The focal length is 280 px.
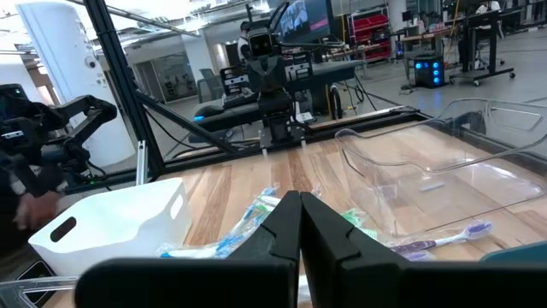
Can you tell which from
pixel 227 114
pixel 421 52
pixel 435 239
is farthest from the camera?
pixel 421 52

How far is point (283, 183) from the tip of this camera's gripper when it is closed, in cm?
45.4

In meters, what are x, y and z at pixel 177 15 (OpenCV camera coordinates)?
(-1.466, -2.116, 4.190)

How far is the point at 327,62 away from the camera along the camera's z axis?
147.9 cm

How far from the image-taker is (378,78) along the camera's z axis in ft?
17.629

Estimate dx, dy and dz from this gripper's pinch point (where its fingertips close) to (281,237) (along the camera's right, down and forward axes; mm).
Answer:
(-9, 1, -42)

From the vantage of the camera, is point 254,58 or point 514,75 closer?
point 254,58

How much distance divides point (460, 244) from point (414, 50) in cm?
570.9

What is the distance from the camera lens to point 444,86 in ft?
14.281

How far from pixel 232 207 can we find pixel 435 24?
547.3 cm

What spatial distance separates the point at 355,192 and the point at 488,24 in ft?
16.976

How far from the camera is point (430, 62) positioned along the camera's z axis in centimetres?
452.1

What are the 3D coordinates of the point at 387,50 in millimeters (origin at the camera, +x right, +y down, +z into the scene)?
(2235, -2062, 5419)

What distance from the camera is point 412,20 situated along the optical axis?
5047 mm

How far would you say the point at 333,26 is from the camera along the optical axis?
3.047 feet

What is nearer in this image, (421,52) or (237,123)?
(237,123)

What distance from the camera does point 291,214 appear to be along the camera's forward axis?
8.3 cm

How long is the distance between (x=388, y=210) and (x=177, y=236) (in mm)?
318

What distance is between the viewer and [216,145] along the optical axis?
29.97 inches

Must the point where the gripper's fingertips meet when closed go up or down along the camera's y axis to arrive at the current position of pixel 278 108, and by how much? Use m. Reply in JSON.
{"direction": "up", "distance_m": 0.142}

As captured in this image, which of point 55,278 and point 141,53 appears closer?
point 55,278

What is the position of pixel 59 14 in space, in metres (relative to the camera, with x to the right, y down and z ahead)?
(-1.892, -1.236, 2.425)

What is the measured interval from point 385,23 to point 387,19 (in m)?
0.078

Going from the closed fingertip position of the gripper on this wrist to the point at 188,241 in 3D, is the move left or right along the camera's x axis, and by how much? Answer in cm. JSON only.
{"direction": "left", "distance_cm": 14.6}

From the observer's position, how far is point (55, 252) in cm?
37.4

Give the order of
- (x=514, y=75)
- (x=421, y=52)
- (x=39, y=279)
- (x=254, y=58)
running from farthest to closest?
(x=421, y=52) > (x=514, y=75) > (x=254, y=58) > (x=39, y=279)

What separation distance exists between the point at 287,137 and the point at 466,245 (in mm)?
506
